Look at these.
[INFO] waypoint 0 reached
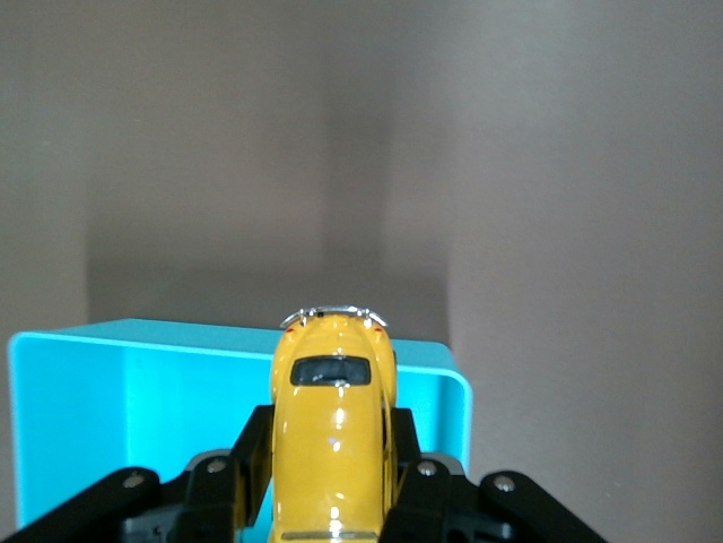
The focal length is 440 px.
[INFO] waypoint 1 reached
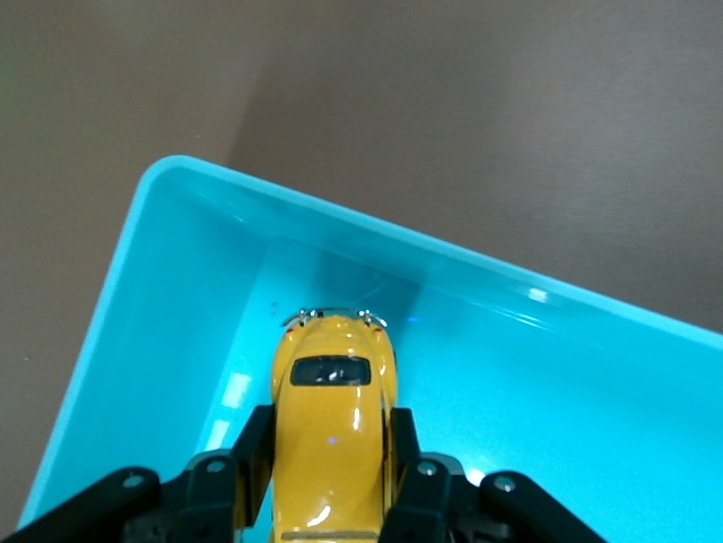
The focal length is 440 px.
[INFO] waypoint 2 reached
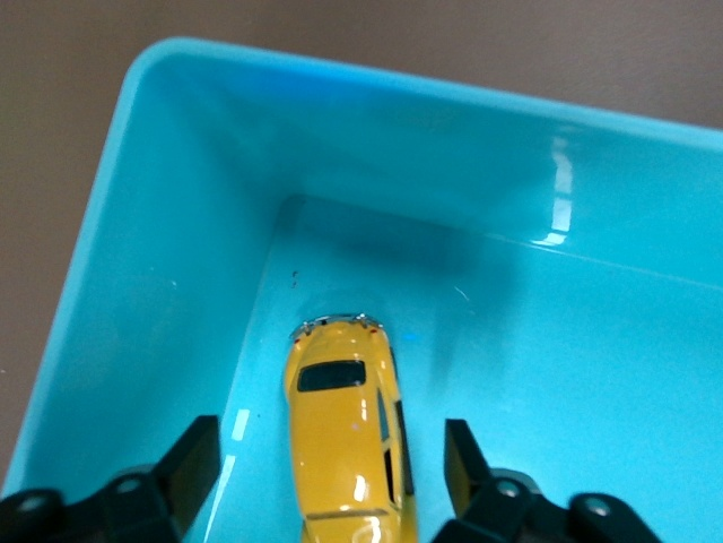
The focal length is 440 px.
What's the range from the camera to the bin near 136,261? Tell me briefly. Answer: Maybe 126 mm.
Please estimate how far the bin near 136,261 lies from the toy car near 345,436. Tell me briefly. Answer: Around 95 mm.
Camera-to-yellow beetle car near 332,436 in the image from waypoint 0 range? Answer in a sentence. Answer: The yellow beetle car near 332,436 in the image from waypoint 0 sits about 128 mm away.
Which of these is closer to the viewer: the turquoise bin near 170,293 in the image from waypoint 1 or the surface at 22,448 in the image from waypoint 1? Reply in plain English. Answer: Closer: the turquoise bin near 170,293 in the image from waypoint 1
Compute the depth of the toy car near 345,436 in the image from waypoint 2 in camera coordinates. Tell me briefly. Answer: 164 mm or so.
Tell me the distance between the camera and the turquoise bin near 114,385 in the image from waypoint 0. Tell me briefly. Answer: 401 mm, roughly.
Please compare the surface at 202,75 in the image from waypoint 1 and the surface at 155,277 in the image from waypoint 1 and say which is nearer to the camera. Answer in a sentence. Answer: It's the surface at 155,277 in the image from waypoint 1.
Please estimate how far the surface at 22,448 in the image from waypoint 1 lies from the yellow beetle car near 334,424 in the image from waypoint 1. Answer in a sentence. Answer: I'd say 247 mm.
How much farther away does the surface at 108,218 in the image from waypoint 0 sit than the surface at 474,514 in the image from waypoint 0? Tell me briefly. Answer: Just about 296 mm.
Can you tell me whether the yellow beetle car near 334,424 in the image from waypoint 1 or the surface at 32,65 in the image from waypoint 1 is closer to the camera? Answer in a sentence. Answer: The yellow beetle car near 334,424 in the image from waypoint 1 is closest.
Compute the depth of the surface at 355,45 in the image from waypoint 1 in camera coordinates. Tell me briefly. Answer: Somewhere near 247 mm.
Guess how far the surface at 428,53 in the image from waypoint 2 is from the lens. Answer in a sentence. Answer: That's 210 mm.
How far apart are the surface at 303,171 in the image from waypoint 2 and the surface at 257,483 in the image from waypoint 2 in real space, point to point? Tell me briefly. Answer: About 142 mm, straight-line.
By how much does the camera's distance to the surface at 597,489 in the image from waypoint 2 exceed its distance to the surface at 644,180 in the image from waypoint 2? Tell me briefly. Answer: Roughly 65 mm farther from the camera.
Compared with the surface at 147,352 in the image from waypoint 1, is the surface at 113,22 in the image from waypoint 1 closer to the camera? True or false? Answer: False.
